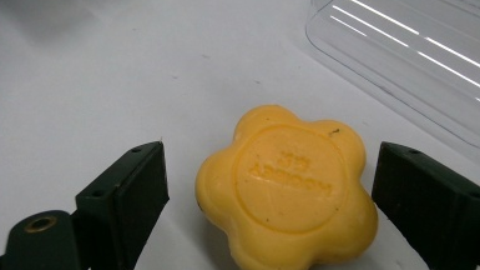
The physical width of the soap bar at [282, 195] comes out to 6 centimetres.
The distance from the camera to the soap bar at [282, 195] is 9 centimetres.
